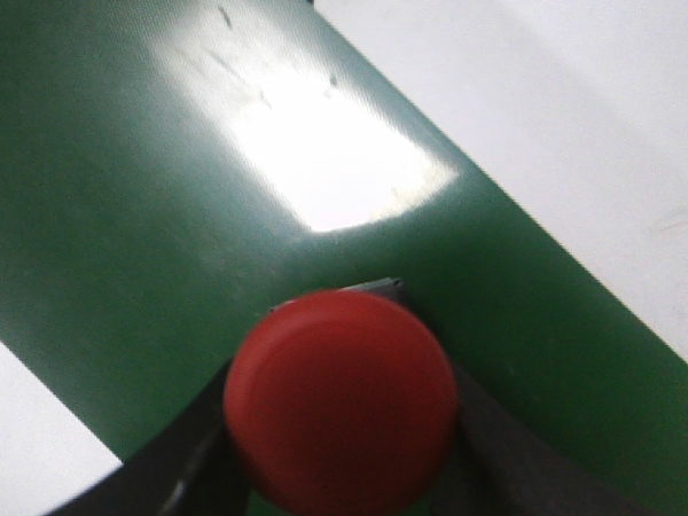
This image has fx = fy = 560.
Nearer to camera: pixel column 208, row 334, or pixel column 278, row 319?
pixel column 278, row 319

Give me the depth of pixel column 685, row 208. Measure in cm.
~24.9cm

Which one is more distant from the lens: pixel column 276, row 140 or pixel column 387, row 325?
pixel column 276, row 140

